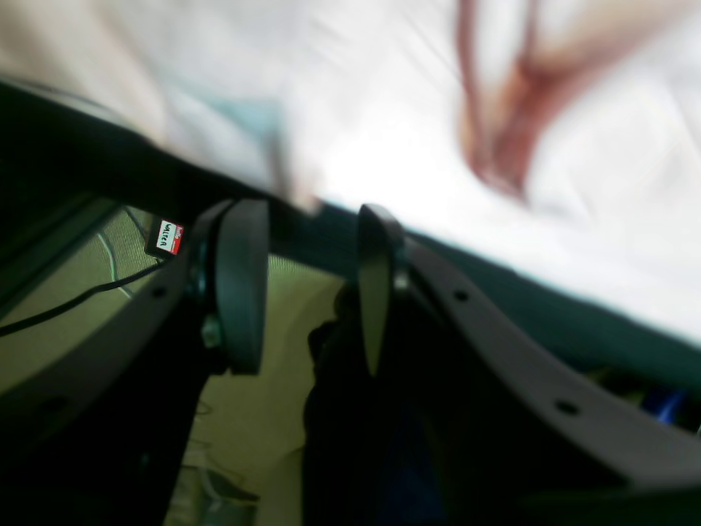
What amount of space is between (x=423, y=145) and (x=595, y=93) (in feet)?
0.20

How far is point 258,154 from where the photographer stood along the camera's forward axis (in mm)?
144

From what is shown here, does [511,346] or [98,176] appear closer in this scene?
[511,346]

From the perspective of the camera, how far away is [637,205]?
16.1 cm

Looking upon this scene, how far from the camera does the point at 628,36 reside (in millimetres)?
139

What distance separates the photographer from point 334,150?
146 mm

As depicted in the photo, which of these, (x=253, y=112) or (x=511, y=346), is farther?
(x=253, y=112)

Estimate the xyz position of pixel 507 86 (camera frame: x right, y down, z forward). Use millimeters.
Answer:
(52, -60, 142)

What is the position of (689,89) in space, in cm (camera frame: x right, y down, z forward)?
(11.5, -6.0, 14.8)

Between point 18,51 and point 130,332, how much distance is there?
11.7 centimetres

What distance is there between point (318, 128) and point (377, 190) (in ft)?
0.10

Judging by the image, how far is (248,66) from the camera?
12.9cm

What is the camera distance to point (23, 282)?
0.725 ft

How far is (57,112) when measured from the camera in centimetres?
12.8

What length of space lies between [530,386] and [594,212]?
0.401 ft

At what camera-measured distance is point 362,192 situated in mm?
154

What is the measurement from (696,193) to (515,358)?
14.2cm

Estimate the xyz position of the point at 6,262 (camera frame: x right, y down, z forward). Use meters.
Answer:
(-0.191, 0.000, 0.202)

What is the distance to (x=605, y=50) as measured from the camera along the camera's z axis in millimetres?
140

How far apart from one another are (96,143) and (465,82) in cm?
13.1

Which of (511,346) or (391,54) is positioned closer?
(511,346)
